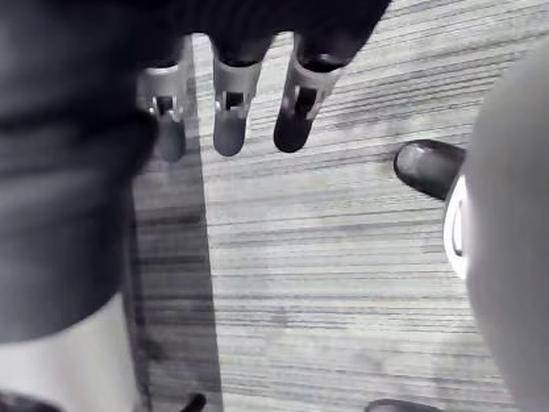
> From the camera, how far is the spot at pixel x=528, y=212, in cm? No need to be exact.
The distance between the camera and the spot at pixel x=528, y=212 comes out to 19 cm.
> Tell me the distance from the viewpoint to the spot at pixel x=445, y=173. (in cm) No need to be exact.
The camera depth at the spot at pixel x=445, y=173 is 50 cm.
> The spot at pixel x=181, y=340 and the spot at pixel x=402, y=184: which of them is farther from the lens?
Depth comparison of the spot at pixel x=181, y=340 and the spot at pixel x=402, y=184: the farther is the spot at pixel x=181, y=340.
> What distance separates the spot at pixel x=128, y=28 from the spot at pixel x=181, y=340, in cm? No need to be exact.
The distance from the spot at pixel x=128, y=28 to the spot at pixel x=181, y=340 is 67 cm.
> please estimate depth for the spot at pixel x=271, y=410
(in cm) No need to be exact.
From the look of it, the spot at pixel x=271, y=410 is 63 cm from the camera.
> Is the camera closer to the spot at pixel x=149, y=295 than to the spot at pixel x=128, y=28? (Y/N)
N.
